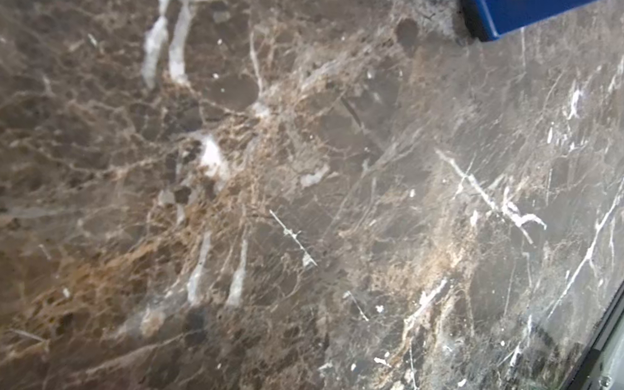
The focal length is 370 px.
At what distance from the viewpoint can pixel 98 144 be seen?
0.318ft

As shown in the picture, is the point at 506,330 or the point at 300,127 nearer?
the point at 300,127

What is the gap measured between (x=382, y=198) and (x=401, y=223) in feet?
0.069

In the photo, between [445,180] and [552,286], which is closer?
[445,180]

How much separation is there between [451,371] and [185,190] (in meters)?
0.216

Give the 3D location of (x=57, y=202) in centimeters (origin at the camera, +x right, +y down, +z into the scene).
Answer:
(-6.8, 0.2, 9.1)

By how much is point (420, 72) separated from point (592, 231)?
1.054 feet

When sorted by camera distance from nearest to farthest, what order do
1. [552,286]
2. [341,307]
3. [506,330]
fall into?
[341,307] → [506,330] → [552,286]

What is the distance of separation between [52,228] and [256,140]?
69mm

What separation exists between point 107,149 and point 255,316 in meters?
0.079

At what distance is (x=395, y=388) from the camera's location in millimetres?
212

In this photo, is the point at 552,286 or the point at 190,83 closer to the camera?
the point at 190,83

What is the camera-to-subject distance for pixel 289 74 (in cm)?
14.0

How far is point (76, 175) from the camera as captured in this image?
3.69 inches

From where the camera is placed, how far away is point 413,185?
0.659ft

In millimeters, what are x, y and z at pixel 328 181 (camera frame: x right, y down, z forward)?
(6, -5, 159)

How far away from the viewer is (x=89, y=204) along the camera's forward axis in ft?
0.317

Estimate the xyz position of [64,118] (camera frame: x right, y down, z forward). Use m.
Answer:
(-0.065, -0.019, 0.090)

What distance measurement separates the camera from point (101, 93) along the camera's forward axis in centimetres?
9.6

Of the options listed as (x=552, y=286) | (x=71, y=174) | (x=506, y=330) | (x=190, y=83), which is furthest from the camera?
(x=552, y=286)

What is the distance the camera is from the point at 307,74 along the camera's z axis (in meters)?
0.145

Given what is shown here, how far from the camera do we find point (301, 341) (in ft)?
0.523

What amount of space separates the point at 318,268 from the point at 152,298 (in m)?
0.072
